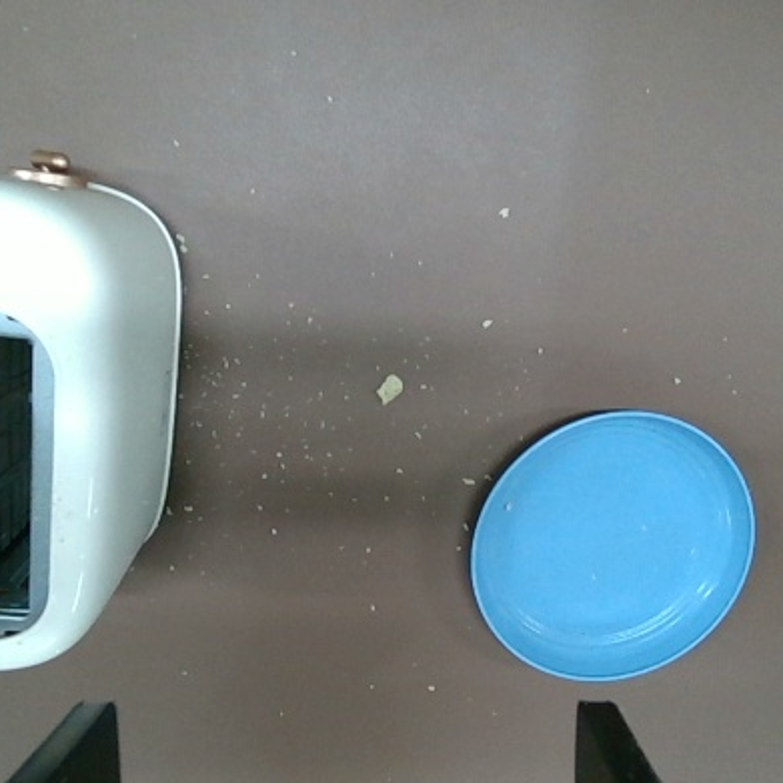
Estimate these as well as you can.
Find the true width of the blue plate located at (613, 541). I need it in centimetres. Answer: Roughly 19.8cm.
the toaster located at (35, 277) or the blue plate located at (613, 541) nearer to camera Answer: The toaster.
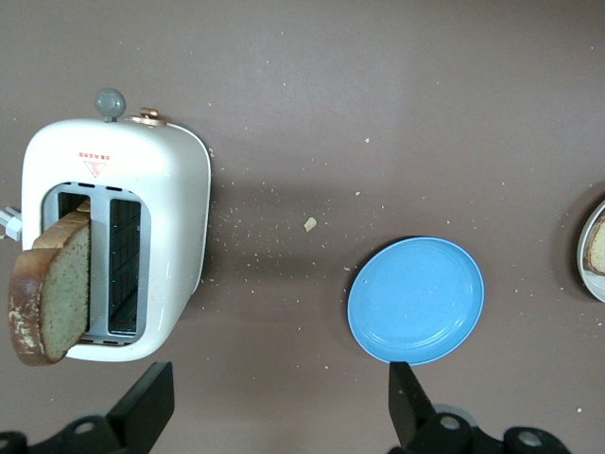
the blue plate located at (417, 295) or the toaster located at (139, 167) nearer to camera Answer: The toaster.
